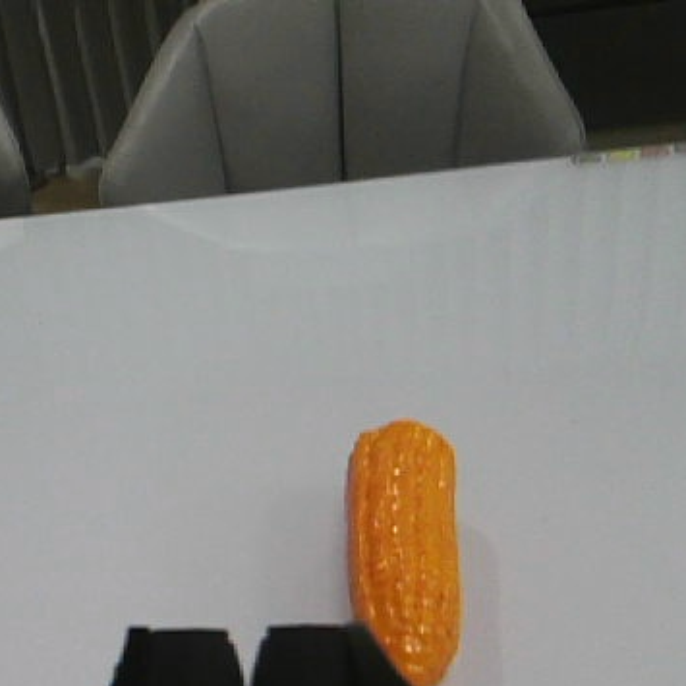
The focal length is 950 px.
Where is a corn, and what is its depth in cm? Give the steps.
Location: (400, 474)
Endpoints: (350, 558), (457, 553)
Span in pixels = sqrt((457 - 350)^2 + (558 - 553)^2) = 107 px
Physical span: about 3.9 cm
Depth = focal length * physical span / span in pixels = 950 * 3.9 / 107 = 34.6 cm
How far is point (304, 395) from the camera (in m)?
0.53
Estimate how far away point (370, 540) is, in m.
0.35
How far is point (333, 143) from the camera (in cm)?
103.7
